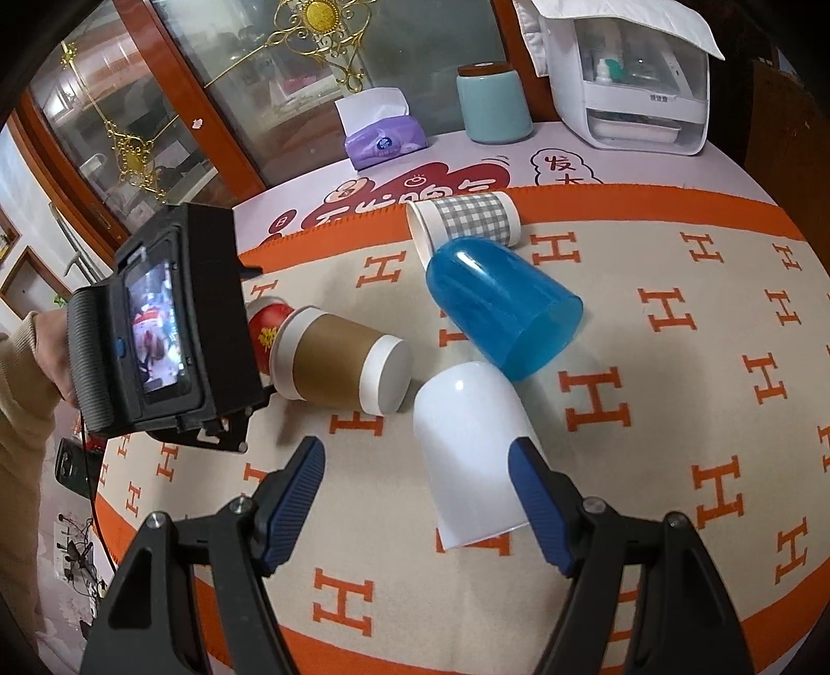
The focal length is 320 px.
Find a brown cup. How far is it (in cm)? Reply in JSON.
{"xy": [343, 364], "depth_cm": 19.4}
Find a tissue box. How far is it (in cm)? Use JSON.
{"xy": [382, 133], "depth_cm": 43.4}
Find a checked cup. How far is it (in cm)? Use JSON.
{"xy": [467, 218], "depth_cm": 23.2}
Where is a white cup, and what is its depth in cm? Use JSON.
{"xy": [472, 447], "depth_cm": 14.2}
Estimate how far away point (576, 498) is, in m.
0.079
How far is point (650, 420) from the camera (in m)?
0.165
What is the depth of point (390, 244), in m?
0.333
